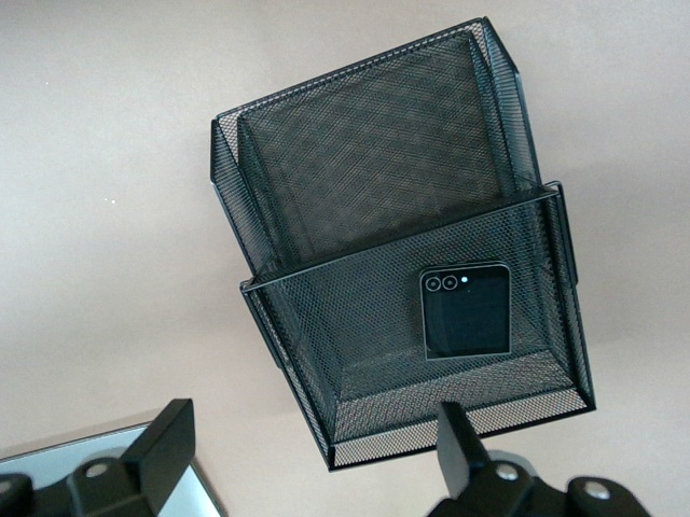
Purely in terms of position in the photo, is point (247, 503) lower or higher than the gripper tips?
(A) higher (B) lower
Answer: B
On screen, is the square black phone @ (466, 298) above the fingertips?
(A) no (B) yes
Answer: B
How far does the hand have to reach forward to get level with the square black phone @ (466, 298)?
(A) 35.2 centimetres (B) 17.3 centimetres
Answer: B
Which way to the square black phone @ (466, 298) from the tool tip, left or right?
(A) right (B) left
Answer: A
